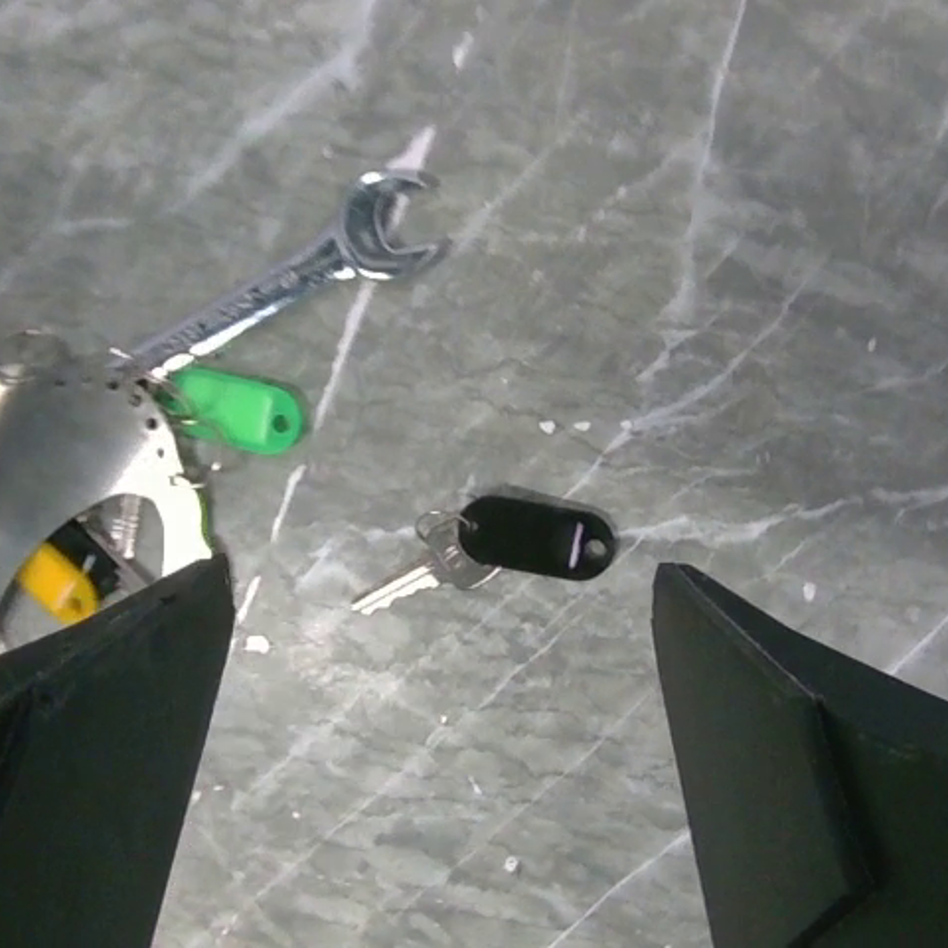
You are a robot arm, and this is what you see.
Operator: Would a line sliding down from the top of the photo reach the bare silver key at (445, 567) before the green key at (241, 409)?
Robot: no
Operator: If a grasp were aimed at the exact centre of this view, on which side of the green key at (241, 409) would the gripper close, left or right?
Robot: right
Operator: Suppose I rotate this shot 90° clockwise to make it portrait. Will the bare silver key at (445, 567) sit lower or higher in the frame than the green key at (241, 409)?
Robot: lower
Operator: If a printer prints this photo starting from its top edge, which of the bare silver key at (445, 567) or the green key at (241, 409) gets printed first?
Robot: the green key
